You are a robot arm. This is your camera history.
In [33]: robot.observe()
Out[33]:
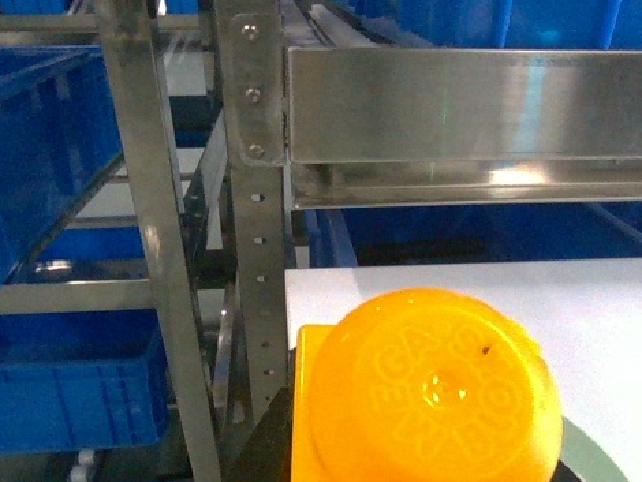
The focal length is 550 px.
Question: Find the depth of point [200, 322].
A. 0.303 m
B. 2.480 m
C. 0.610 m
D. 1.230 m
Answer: C

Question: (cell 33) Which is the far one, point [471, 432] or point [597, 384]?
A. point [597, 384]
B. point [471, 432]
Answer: A

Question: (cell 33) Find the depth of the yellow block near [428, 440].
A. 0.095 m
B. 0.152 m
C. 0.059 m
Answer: C

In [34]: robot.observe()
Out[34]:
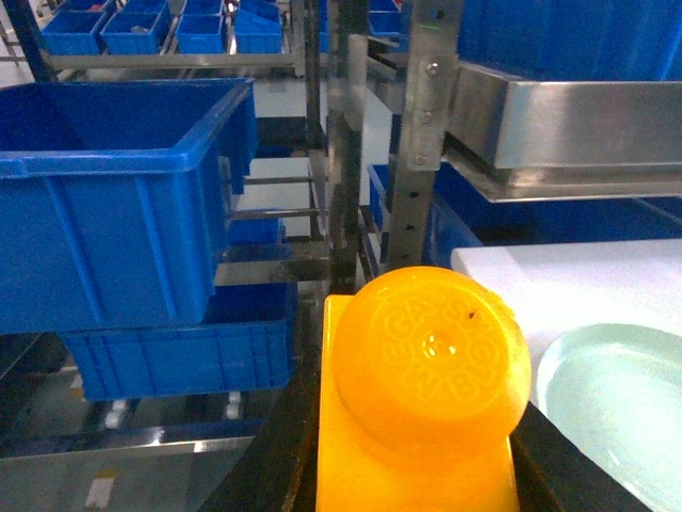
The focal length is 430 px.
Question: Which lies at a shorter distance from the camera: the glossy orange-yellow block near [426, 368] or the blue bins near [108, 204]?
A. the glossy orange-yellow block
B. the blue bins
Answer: A

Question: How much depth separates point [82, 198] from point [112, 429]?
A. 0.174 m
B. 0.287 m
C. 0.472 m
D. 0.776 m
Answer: C

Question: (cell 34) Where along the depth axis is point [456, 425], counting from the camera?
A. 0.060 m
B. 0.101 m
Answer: A

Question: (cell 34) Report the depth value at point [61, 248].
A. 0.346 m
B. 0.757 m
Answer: A

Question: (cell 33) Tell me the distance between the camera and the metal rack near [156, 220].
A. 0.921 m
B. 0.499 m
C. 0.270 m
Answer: B

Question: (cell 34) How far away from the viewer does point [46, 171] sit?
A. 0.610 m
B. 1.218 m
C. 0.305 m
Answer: C

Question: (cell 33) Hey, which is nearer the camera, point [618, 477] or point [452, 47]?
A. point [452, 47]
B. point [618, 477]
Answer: B

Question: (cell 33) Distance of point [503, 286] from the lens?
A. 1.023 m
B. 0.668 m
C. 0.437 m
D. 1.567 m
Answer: C

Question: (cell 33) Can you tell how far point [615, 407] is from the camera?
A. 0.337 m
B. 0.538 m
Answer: A

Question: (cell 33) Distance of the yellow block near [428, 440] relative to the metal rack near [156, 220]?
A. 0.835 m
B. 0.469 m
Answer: B

